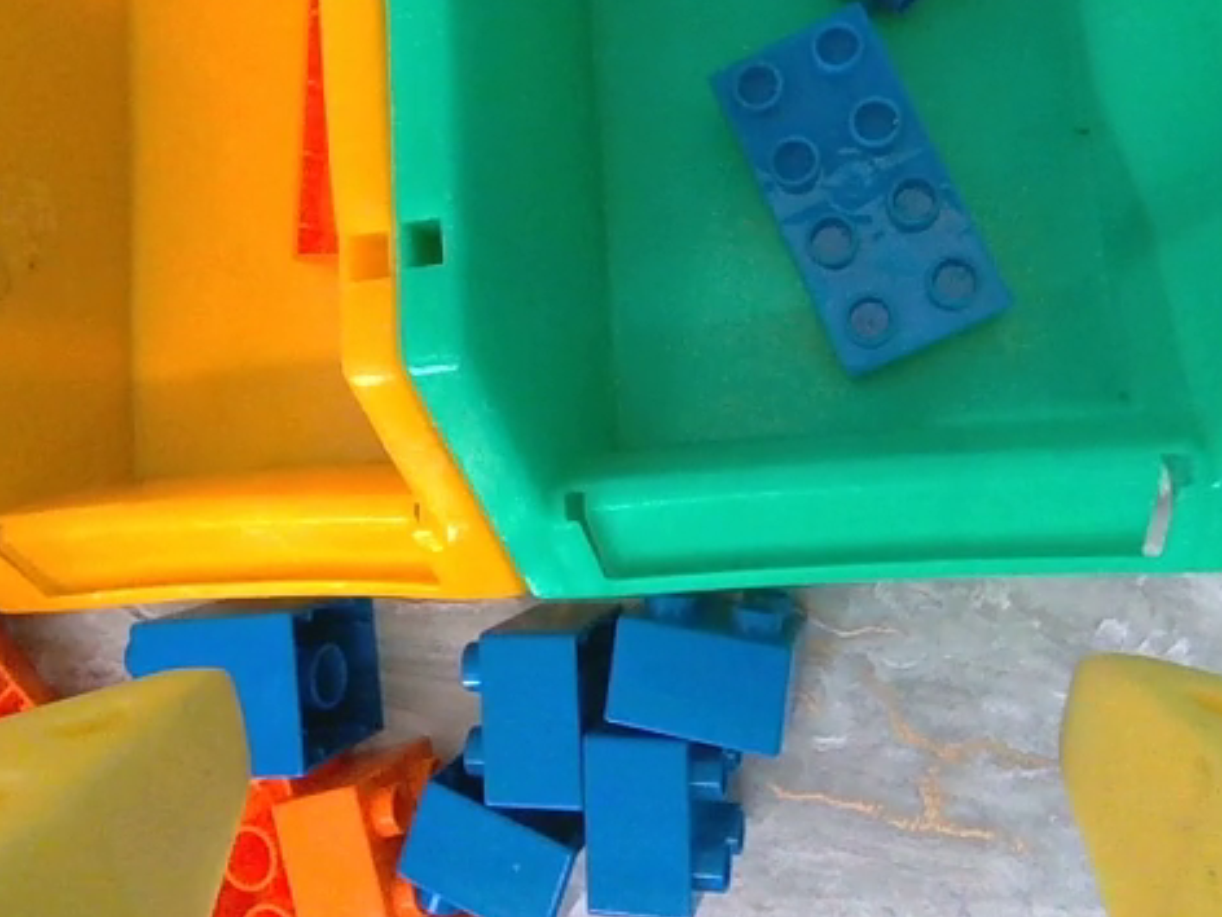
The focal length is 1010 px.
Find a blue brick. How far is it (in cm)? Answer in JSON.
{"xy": [889, 252], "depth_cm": 18.3}
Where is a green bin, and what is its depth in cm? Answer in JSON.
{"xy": [1119, 76], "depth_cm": 16.8}
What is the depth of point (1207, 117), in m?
0.132
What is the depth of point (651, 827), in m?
0.177
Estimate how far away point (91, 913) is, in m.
0.070
